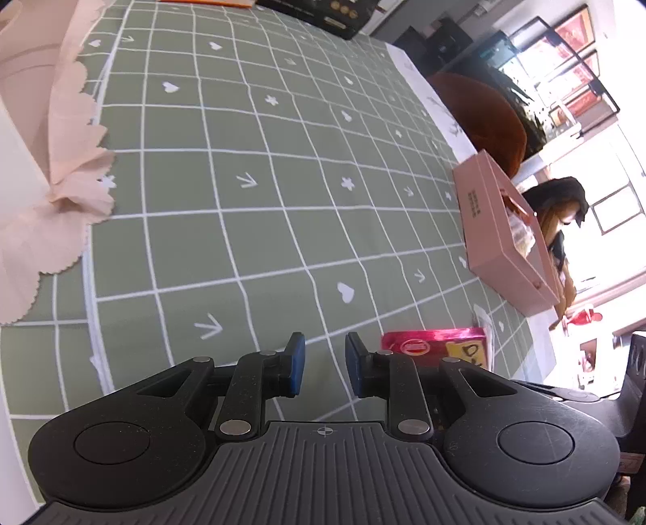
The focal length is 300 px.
camera to the point at (x=456, y=171) distance pls
A rough figure will do.
=> Roughly 44cm
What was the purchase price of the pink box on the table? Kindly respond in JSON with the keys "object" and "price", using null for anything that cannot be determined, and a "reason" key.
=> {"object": "pink box", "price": null, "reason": "The purchase price cannot be determined from the photograph."}
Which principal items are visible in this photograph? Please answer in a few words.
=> Gripper, green tablecloth, pink box, red packet, scalloped pink item, person, framed pictures.
Work out how far the point at (x=253, y=368) is from the camera's viewpoint. A rough figure will do.
=> Roughly 9cm
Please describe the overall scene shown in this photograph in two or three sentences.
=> A black two-fingered gripper extends over a table covered with a green cloth bearing a white grid and small hearts and arrows. A pink box and a red packet rest towards the right side of the table, and a pink item with a scalloped edge lies at the left. The room appears tilted, with a dark-haired person and a bright window in the background.
camera distance: the person at (x=561, y=201) less than the point at (x=220, y=159)?
=> No
From this vantage point, how far off is the point at (x=558, y=312)? A rough figure will do.
=> Roughly 152cm
